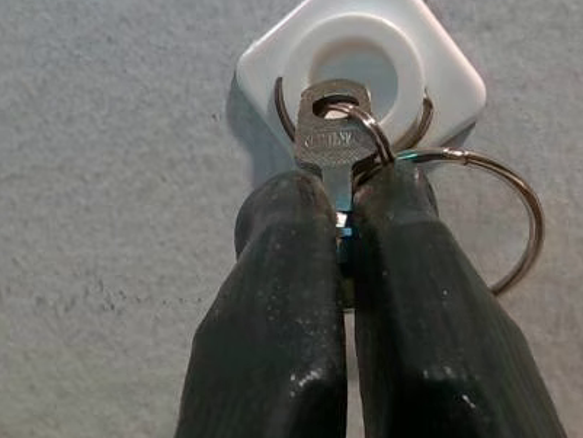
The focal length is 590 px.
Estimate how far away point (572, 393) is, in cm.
12.4
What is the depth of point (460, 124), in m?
0.117
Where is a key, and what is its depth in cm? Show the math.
Position in the image: (336, 149)
Opposite edges: (295, 152), (375, 152)
Apparent size = 375 - 295 = 80 px
Actual size ≈ 1.6 cm
Depth = focal length * actual size / apparent size = 590 * 1.6 / 80 = 11.8 cm
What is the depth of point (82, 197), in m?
0.149
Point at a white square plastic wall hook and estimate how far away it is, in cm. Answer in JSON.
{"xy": [365, 28], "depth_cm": 11.6}
